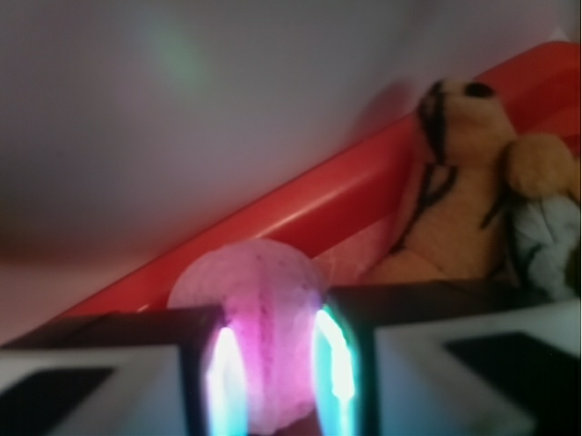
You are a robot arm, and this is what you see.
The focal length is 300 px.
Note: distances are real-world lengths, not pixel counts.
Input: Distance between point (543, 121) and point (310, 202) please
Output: approx. 0.084 metres
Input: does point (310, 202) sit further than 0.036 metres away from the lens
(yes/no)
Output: yes
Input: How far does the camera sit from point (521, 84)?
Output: approx. 0.083 metres
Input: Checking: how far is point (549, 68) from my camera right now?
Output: approx. 0.082 metres
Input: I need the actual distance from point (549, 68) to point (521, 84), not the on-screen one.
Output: approx. 0.013 metres
